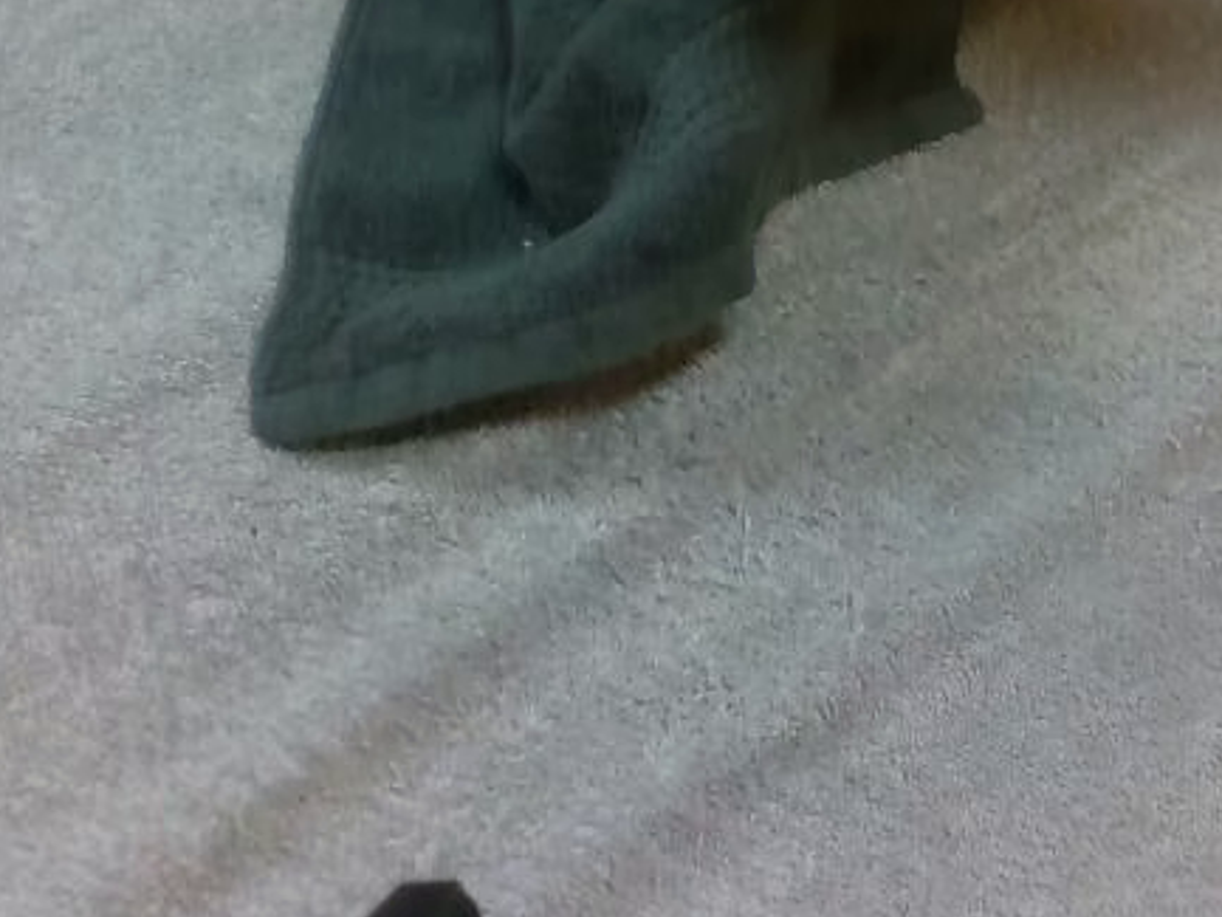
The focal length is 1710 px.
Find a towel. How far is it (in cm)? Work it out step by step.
Position in the image: (591, 66)
Edge pixels: (323, 89), (862, 166)
Size in pixels = √((862 − 323)² + (166 − 89)²) = 544 px
Real size ≈ 15.8 cm
Distance from the camera = focal length × real size ÷ size in pixels = 1710 × 15.8 ÷ 544 = 49.7 cm
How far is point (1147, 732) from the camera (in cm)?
42.1
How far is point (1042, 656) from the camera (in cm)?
42.8
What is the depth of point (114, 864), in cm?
36.6
